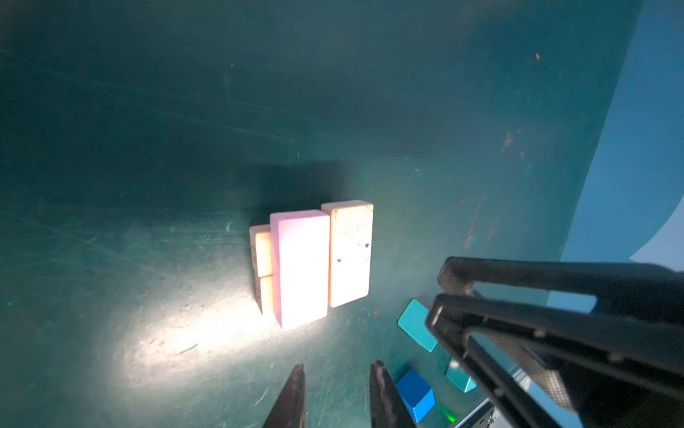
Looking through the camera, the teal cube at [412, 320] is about 0.242 meters away.
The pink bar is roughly 0.031 meters across.
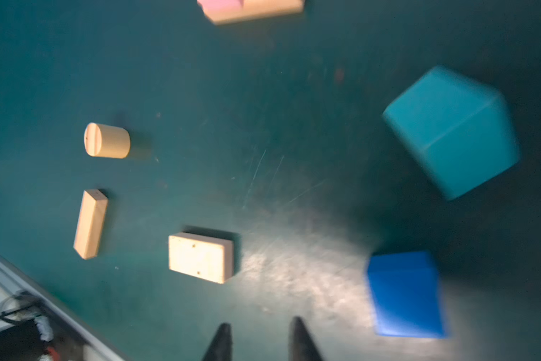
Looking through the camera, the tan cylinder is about 0.232 meters away.
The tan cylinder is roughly 0.029 meters across.
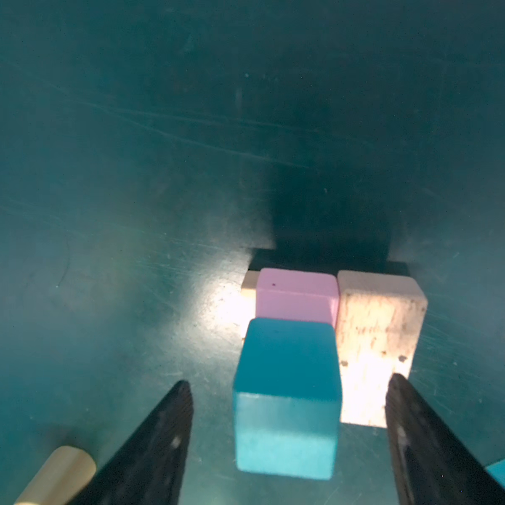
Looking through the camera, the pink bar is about 0.097 meters away.
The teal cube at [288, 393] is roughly 0.028 meters across.
